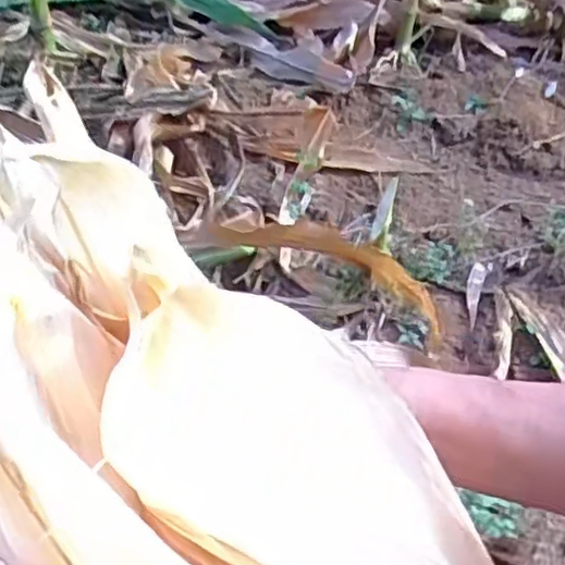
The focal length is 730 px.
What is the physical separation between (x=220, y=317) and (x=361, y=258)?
2.573 ft

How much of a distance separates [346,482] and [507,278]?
882 millimetres

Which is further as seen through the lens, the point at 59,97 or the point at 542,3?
the point at 542,3

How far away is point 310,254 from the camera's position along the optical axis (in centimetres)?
113.5

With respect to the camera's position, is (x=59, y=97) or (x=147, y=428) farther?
(x=59, y=97)

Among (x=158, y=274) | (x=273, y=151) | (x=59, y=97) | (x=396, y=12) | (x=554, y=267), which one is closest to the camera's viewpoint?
(x=158, y=274)

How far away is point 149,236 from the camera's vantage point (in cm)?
33.1

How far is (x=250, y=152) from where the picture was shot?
1.359m

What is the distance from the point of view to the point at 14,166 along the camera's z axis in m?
0.361

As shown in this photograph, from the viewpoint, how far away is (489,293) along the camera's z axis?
1.116 m

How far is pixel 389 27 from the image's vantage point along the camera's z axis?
1548 millimetres

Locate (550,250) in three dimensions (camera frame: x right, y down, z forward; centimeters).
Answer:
(42.0, -4.8, 118.7)

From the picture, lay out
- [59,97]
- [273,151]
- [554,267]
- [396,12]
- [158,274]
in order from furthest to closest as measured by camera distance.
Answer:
[396,12] > [273,151] > [554,267] > [59,97] > [158,274]

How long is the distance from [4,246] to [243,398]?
0.396ft

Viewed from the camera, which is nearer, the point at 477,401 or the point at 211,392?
the point at 211,392

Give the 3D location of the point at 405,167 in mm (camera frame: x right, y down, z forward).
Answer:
(224, -209, 1375)

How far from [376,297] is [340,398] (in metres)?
0.790

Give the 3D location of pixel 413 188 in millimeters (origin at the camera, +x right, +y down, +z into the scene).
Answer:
(230, -164, 1329)

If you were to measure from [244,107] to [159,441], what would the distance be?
3.842 ft

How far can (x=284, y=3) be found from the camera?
5.408 ft

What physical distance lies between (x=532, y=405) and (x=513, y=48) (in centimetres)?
135.7

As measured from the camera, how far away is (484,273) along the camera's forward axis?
45.09 inches

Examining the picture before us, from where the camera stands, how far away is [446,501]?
1.073 ft
